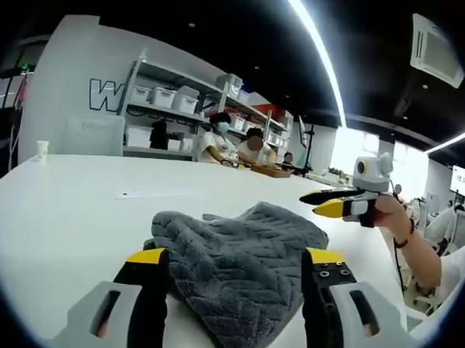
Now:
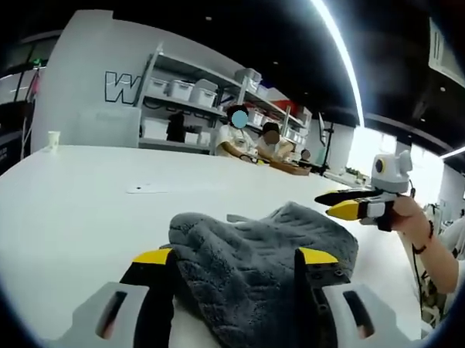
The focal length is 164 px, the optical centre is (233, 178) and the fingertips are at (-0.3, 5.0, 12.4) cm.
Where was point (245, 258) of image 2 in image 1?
[215, 248]
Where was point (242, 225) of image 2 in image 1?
[215, 222]
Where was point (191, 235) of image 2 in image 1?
[169, 229]
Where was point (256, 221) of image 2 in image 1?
[229, 219]
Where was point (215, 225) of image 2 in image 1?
[190, 221]
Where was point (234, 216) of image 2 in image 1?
[209, 215]
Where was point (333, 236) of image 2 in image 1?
[300, 230]
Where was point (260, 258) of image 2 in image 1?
[229, 248]
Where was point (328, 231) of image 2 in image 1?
[297, 226]
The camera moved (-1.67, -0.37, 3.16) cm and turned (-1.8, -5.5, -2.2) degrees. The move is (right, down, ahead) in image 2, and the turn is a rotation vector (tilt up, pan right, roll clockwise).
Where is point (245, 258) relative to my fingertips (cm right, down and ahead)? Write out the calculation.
Match in image 1: (215, 248)
Lens distortion: too large to triangulate
Estimated depth ≈ 13.6 cm
Right of the camera ≈ 1.1 cm
Down from the camera ≈ 7.3 cm
From the fingertips = (right, down, depth) - fingertips = (1.1, 7.3, 13.6) - (-0.3, 5.0, 12.4) = (1.4, 2.3, 1.2) cm
Is that point where the fingertips would close? no
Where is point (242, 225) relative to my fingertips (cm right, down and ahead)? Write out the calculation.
Match in image 1: (215, 222)
Lens distortion: small
Corrected for the turn = (215, 222) rotated by (1.8, 5.5, 2.2) degrees = (229, 216)
Disparity in x = 229 - 242 = -13 px
Pixels from centre = 229 - 233 = -4 px
Depth = (focal length * move right - pixels from centre * move ahead) / disparity = (164 * (-1.67) - (-4) * 3.16) / (-13) = (-273.88 - (-12.64)) / (-13) = -261.24 / (-13) = 20.1 cm
Right of the camera = (x - centre x) * depth / focal length = (242 - 233) * 20.1 / 164 = 1.1 cm
Down from the camera = (y - centre y) * depth / focal length = (225 - 178) * 20.1 / 164 = 5.8 cm
From the fingertips = (right, down, depth) - fingertips = (1.1, 5.8, 20.1) - (-0.3, 5.0, 12.4) = (1.4, 0.8, 7.7) cm
Is that point where the fingertips would close? no
